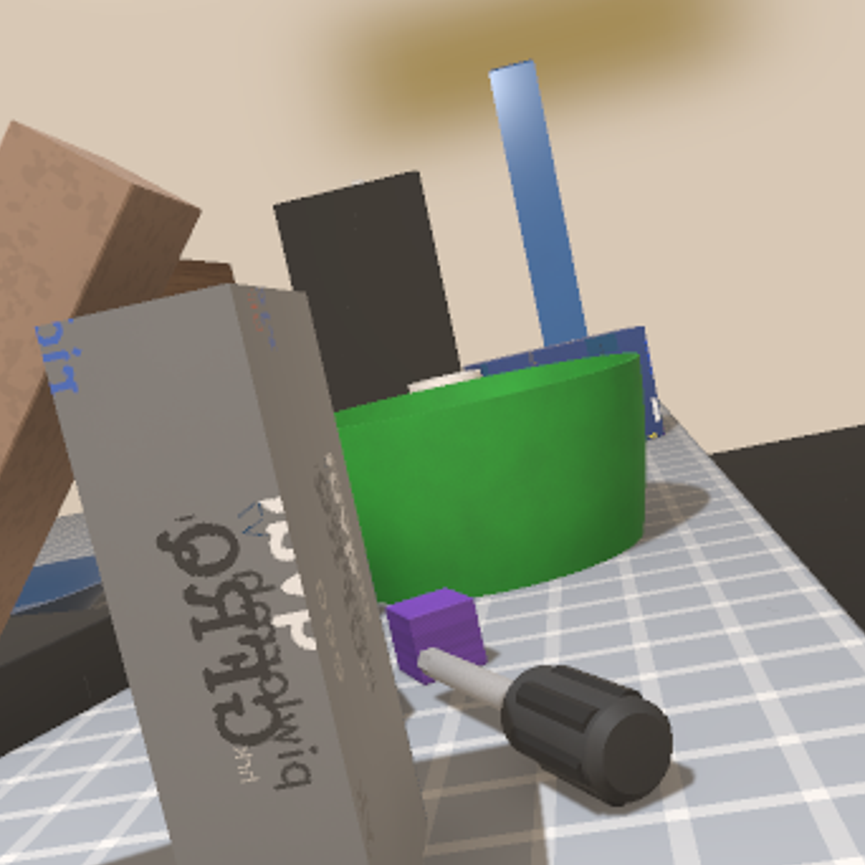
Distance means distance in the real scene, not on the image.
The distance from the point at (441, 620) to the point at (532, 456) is 4.5 inches.
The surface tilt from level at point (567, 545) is 77°.
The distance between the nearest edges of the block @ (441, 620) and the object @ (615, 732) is 0.6 inches.
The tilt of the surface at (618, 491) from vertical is 11°.
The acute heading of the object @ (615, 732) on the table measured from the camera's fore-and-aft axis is 24°.
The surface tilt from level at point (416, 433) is 86°.
